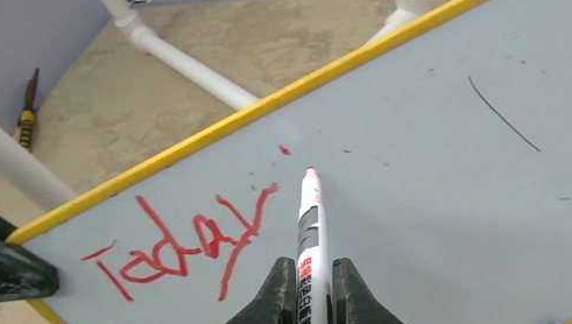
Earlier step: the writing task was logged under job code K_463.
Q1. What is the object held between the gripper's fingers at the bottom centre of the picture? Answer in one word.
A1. Marker

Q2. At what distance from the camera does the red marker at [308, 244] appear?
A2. about 16.2 cm

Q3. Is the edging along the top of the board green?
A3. No, it's yellow.

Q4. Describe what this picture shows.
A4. A gripper holds a marker over a pale board with yellow edging, where the word "Today" is written in red, with white pipes and a brownish floor behind it.

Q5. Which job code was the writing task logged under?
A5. K_463

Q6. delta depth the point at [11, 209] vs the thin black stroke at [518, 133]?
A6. about 41.1 cm

